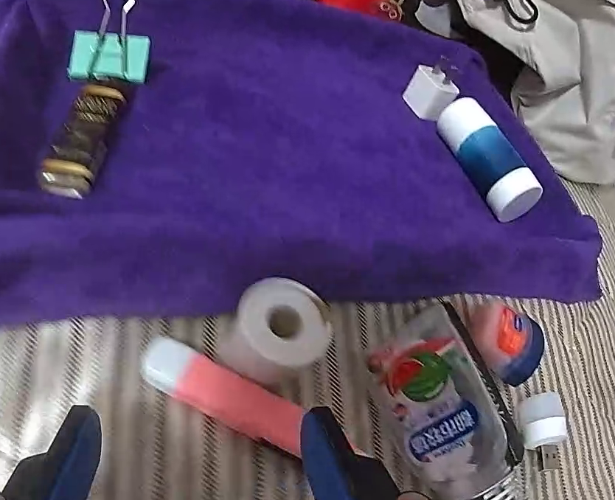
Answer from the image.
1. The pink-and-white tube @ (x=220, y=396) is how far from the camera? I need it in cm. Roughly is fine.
About 14 centimeters.
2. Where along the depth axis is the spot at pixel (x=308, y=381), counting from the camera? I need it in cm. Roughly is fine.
The spot at pixel (x=308, y=381) sits about 16 centimeters away.
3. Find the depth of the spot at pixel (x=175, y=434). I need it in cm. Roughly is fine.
13 centimeters from the camera.
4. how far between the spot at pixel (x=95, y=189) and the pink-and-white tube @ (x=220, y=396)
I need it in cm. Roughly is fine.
Approximately 10 centimeters.
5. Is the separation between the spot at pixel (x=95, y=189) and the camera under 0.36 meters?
yes
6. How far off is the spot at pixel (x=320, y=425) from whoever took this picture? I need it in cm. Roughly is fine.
I'd estimate 11 centimeters.
